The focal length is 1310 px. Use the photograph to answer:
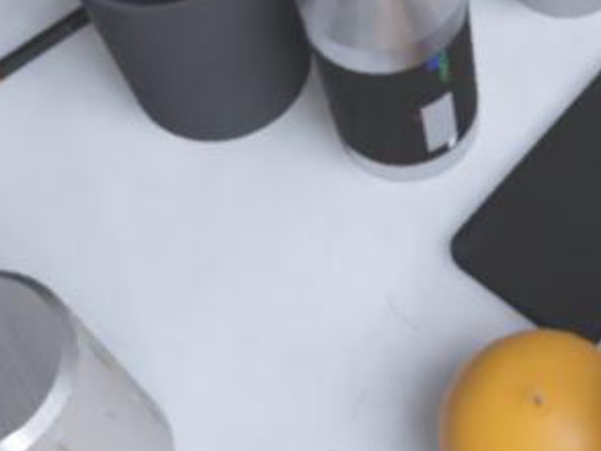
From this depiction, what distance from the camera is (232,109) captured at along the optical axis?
1.825ft

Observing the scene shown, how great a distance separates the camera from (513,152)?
1.807ft

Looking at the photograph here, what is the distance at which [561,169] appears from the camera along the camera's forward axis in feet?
1.754

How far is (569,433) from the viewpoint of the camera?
0.429 meters

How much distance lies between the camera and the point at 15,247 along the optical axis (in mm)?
574

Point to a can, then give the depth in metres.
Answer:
[21,408], 0.407 metres

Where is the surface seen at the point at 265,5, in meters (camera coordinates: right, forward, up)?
(-0.013, 0.517, 0.087)

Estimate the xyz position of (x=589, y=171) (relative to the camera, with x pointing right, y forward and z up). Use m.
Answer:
(0.120, 0.532, 0.023)

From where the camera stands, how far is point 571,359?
443mm

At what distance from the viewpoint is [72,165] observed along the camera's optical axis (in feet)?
1.923

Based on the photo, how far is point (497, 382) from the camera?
442 millimetres

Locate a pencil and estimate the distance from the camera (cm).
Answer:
(27, 52), 60.6 cm
